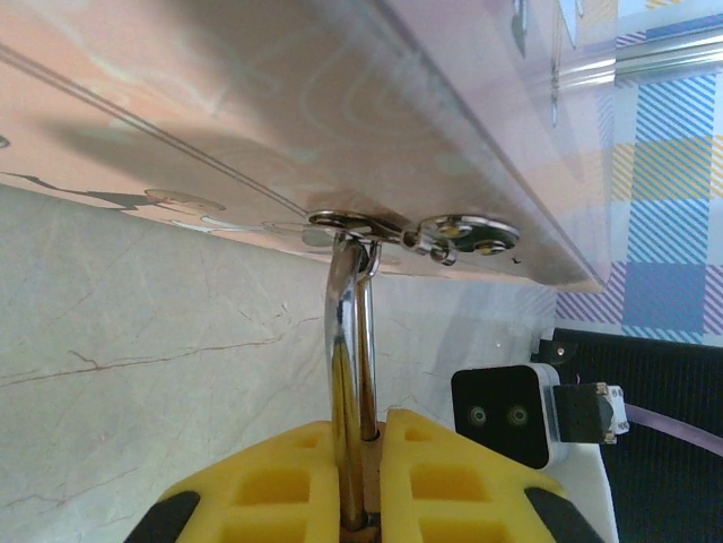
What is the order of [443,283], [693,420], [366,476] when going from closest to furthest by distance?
[366,476] → [443,283] → [693,420]

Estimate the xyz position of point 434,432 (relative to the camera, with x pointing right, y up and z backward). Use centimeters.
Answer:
(1.4, -2.9, -8.1)

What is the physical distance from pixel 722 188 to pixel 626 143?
135 millimetres

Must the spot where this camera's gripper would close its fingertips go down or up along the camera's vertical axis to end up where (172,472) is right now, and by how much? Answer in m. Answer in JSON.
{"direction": "down", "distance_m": 0.019}

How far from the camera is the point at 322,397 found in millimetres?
173

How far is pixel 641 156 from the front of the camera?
0.629 metres

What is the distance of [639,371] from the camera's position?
16.00 inches

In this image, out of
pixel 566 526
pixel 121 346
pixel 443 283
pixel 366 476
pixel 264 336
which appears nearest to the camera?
pixel 566 526

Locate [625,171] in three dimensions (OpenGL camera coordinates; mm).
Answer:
(391, 147, -636)

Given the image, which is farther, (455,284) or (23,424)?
(455,284)

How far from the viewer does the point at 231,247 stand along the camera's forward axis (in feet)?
0.430

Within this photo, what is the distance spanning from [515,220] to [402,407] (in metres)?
0.180

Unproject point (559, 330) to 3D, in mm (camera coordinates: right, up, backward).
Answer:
(213, -60, -459)

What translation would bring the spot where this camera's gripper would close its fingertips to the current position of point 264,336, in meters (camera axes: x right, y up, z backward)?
(-0.030, 0.014, -0.052)

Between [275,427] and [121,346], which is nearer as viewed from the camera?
[121,346]

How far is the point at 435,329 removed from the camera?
0.259 metres

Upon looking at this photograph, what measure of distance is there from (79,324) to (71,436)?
25 millimetres

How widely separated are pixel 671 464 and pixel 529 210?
1.431 ft

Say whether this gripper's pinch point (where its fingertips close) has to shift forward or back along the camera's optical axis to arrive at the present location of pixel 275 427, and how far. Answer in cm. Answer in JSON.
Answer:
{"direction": "forward", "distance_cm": 5.9}

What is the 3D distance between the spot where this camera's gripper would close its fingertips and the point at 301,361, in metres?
0.071

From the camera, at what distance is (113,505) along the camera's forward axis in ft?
0.347

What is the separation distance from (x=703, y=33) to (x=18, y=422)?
0.804 metres

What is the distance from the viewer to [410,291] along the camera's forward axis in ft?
0.752

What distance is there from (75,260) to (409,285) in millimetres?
159

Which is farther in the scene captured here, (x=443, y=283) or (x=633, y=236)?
(x=633, y=236)

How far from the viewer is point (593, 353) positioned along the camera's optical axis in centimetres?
43.1

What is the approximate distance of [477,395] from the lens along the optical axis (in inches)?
7.59
